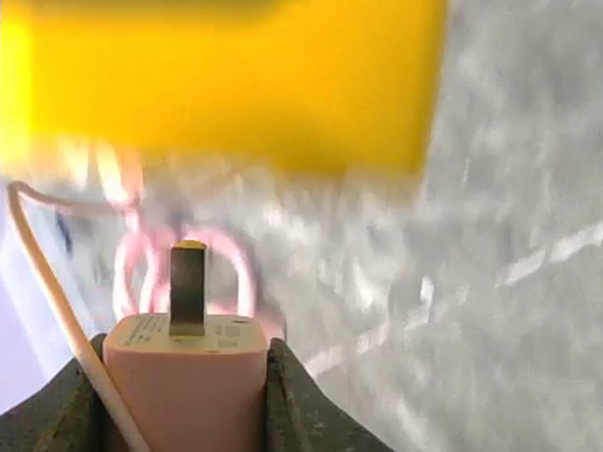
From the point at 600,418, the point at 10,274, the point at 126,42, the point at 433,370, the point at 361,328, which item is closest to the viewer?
the point at 126,42

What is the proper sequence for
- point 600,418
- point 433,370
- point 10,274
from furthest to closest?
1. point 10,274
2. point 433,370
3. point 600,418

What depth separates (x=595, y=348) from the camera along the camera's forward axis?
0.270 m

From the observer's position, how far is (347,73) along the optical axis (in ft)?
0.318

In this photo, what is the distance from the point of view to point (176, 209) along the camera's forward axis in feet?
1.529

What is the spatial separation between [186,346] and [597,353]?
20.2 centimetres

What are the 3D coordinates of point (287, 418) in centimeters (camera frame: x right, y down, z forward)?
(-0.2, 2.7, 9.8)

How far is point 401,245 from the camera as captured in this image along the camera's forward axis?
327 mm

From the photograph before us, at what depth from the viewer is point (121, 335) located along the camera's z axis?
0.121 metres

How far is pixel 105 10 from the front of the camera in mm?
88

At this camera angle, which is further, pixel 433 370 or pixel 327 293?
pixel 327 293

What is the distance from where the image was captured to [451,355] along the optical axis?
1.059 feet

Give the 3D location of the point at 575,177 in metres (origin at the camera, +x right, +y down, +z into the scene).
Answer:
(0.093, -0.016, 0.258)

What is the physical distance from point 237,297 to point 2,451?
357 millimetres

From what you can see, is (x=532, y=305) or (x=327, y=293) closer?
(x=532, y=305)

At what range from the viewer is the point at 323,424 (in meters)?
0.096

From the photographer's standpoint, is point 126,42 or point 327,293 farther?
point 327,293

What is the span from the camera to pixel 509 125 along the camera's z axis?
0.271 metres

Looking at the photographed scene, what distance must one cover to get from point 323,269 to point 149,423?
0.265 meters

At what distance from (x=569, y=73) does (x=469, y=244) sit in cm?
7.9

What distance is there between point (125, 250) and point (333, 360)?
0.734ft

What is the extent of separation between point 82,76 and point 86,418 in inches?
1.84

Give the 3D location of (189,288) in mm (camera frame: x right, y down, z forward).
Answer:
(-21, 12, 129)
